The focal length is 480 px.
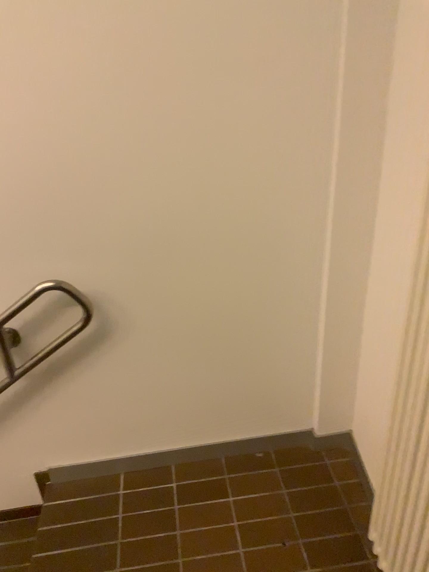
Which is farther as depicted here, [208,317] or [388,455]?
[208,317]

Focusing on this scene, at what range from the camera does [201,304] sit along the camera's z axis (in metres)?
1.64

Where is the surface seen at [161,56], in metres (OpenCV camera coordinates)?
(-0.14, -0.60, 1.28)

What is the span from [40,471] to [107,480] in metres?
0.27

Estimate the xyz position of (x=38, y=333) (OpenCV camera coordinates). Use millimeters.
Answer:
(-597, 181, 1621)

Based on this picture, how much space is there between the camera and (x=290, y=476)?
186 cm

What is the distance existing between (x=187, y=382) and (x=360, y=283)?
2.36ft

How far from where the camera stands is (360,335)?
1.74m

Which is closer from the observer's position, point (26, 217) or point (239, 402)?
point (26, 217)

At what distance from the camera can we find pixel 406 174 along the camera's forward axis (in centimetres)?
128

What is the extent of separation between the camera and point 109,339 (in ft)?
5.46

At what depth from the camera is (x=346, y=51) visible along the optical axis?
4.36ft

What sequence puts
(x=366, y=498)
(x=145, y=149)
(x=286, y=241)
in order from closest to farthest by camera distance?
(x=145, y=149) < (x=286, y=241) < (x=366, y=498)

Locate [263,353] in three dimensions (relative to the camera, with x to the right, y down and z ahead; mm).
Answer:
(186, 272, 1771)

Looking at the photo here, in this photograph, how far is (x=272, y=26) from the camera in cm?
128

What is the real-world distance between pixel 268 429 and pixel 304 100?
1.26 m

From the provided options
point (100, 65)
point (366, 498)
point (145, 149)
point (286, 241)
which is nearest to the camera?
point (100, 65)

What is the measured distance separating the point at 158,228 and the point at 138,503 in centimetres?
104

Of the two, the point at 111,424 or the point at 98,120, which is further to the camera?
the point at 111,424

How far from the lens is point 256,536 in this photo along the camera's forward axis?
1.64 metres

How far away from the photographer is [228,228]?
153 cm

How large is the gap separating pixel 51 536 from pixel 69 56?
1.61 metres

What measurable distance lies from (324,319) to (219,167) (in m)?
0.68
